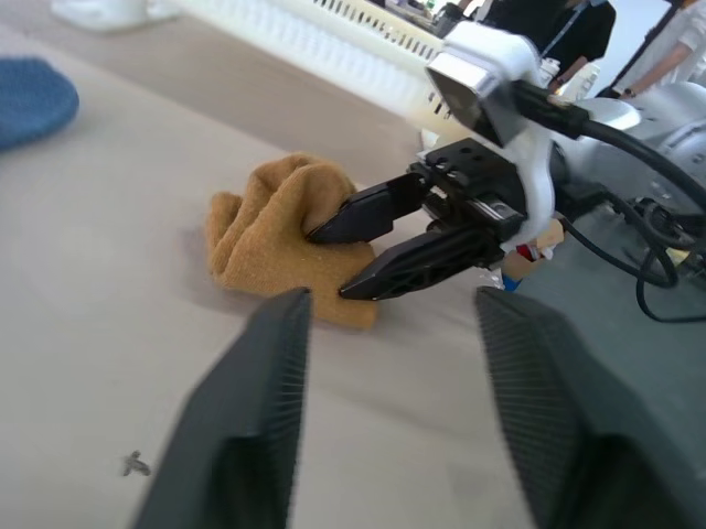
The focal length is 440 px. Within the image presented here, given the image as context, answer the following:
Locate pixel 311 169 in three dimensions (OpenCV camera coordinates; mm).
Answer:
(-21, -48, 213)

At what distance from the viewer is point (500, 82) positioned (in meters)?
0.170

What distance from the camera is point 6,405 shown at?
0.410 ft

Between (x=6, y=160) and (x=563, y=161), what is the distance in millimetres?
289

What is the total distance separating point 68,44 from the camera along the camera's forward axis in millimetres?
330

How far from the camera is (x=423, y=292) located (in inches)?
10.45

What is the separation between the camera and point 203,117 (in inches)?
12.91

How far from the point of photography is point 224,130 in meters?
0.326

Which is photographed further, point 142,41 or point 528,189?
point 142,41

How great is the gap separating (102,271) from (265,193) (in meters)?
0.084

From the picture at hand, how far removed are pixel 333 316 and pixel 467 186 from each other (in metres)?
0.093

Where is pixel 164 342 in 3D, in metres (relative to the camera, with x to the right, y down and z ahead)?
(-0.072, 0.028, 0.163)

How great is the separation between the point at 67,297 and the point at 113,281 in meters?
0.018

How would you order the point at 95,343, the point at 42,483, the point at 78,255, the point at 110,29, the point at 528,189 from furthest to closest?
the point at 110,29 > the point at 528,189 > the point at 78,255 > the point at 95,343 > the point at 42,483

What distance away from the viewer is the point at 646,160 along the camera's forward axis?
0.581 feet

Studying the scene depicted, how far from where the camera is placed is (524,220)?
213 mm

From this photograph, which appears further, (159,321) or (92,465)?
(159,321)

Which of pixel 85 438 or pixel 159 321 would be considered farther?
pixel 159 321

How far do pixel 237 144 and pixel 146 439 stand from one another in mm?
234

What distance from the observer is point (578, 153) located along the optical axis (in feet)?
0.811

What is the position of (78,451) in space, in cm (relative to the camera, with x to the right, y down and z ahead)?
(-7.9, 5.3, 12.3)

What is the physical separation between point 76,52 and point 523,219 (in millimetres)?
345

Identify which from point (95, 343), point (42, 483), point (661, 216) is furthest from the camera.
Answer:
point (661, 216)
